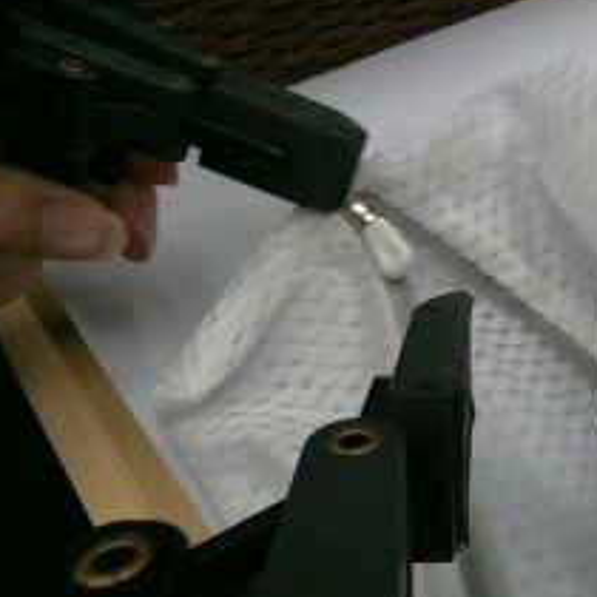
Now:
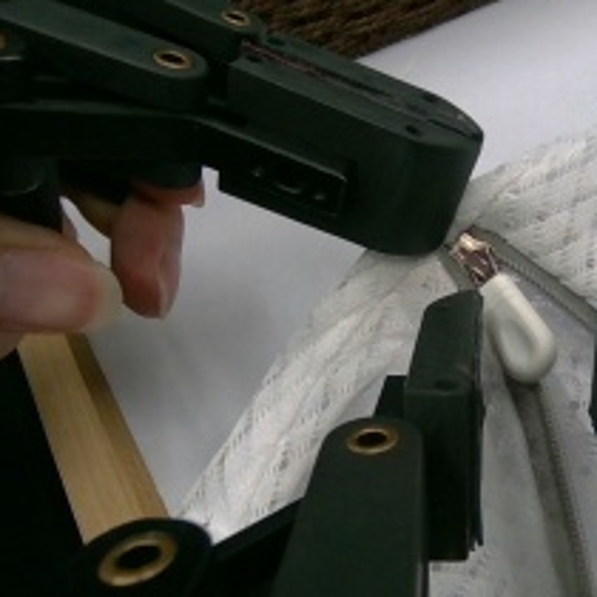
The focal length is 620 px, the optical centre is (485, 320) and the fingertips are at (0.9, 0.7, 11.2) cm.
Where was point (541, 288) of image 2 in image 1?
[408, 230]
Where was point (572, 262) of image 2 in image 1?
[426, 213]
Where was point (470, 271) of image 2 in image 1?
[361, 220]
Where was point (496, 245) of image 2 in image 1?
[377, 203]
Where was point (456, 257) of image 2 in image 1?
[353, 212]
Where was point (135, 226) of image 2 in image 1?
[126, 196]
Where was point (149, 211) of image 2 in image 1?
[135, 188]
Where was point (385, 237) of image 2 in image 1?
[307, 197]
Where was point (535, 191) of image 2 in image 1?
[400, 169]
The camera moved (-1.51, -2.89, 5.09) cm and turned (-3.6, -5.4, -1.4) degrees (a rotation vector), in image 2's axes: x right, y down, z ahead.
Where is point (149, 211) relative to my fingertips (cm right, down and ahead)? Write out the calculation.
Same point in image 1: (135, 188)
Lens distortion: small
Without the rotation = (135, 188) rotated by (3.6, 5.4, 1.4) degrees = (207, 146)
Shift in y = 146 - 211 = -65 px
Pixels from centre = 146 - 320 = -174 px
Depth = (focal length × move down - pixels from centre × move ahead) / shift = (620 × (-2.89) - (-174) × 5.09) / (-65) = (-1791.8 - (-885.66)) / (-65) = -906.14 / (-65) = 13.9 cm
Right of the camera = (x - centre x) × depth / focal length = (149 - 485) × 13.9 / 620 = -7.5 cm
Down from the camera = (y - centre y) × depth / focal length = (211 - 320) × 13.9 / 620 = -2.4 cm
From the fingertips = (right, down, depth) - fingertips = (-7.5, -2.4, 13.9) - (0.9, 0.7, 11.2) = (-8.4, -3.1, 2.7) cm
If I closed now, would that point be between the fingertips? no
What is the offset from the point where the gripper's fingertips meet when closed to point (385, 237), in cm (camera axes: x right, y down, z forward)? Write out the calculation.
Same point in image 1: (307, 197)
Lens distortion: small
Without the rotation = (307, 197) rotated by (3.6, 5.4, 1.4) degrees = (370, 156)
Shift in y = 156 - 237 = -81 px
Pixels from centre = 156 - 320 = -164 px
Depth = (focal length × move down - pixels from centre × move ahead) / shift = (620 × (-2.89) - (-164) × 5.09) / (-81) = (-1791.8 - (-834.76)) / (-81) = -957.04 / (-81) = 11.8 cm
Right of the camera = (x - centre x) × depth / focal length = (385 - 485) × 11.8 / 620 = -1.9 cm
Down from the camera = (y - centre y) × depth / focal length = (237 - 320) × 11.8 / 620 = -1.6 cm
From the fingertips = (right, down, depth) - fingertips = (-1.9, -1.6, 11.8) - (0.9, 0.7, 11.2) = (-2.8, -2.3, 0.6) cm
If I closed now, would that point be between the fingertips? no
